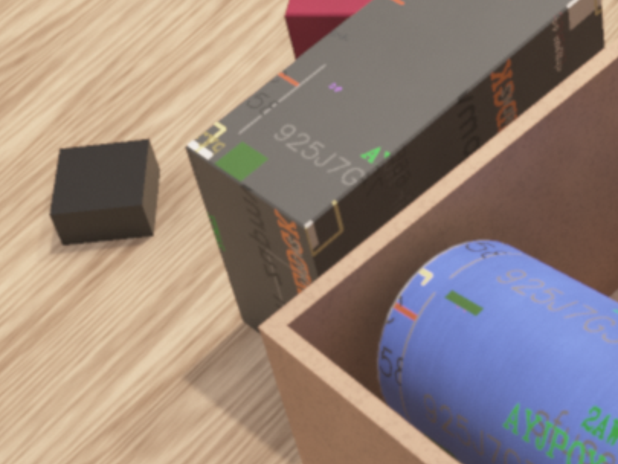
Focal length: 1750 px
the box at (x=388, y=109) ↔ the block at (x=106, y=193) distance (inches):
6.3
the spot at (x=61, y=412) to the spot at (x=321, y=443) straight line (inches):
6.2
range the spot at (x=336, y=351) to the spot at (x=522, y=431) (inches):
3.5
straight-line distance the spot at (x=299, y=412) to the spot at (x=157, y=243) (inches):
7.5
